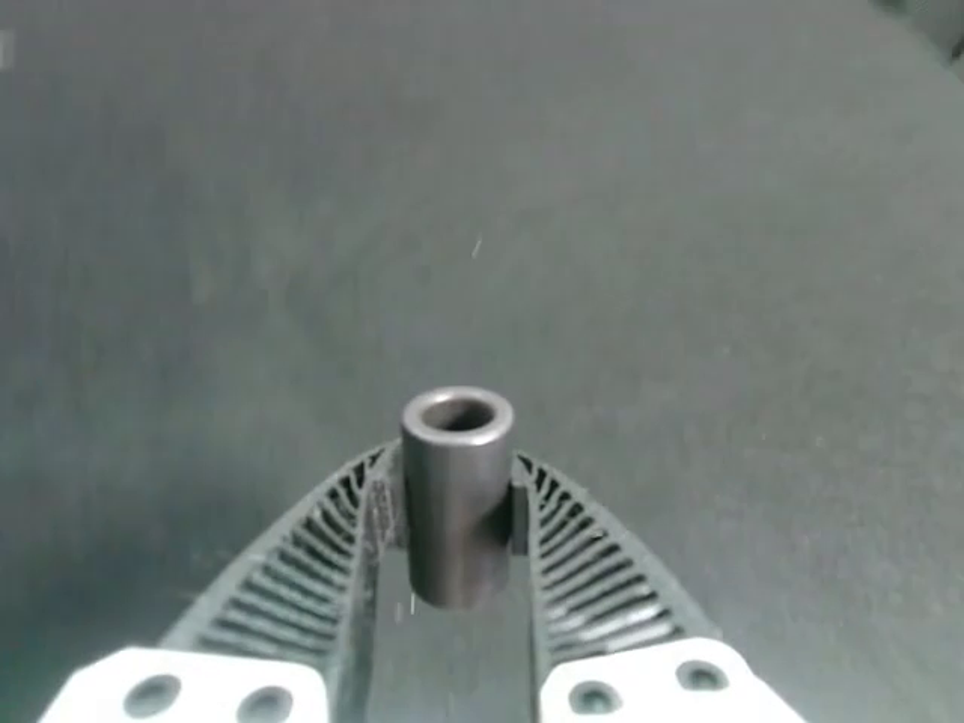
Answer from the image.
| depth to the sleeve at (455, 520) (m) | 0.120 |
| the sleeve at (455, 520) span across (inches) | 0.7 |
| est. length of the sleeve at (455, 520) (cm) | 4.2 |
